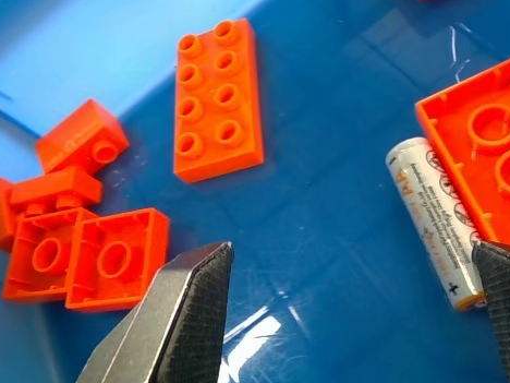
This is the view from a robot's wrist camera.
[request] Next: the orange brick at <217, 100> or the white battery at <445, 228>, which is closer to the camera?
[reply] white battery
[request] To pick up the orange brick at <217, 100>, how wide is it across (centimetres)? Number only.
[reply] 3.2
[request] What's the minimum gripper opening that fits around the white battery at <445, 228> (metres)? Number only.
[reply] 0.014
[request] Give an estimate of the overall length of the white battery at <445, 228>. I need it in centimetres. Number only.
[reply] 5.1
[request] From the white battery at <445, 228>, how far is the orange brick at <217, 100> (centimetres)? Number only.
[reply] 9.3
